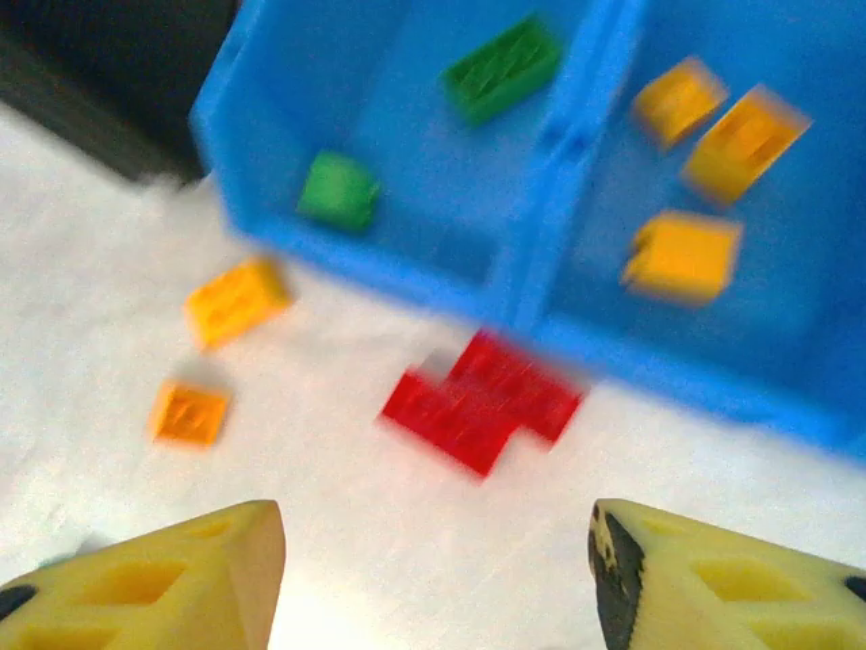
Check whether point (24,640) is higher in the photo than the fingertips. no
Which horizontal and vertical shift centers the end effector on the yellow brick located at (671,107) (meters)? 0.127 to the right, then 0.053 up
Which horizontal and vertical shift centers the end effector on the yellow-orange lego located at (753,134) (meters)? 0.154 to the right, then 0.044 up
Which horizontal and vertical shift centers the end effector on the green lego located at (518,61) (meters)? 0.049 to the right, then 0.075 up
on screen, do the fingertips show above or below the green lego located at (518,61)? below
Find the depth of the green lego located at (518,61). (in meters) 0.298
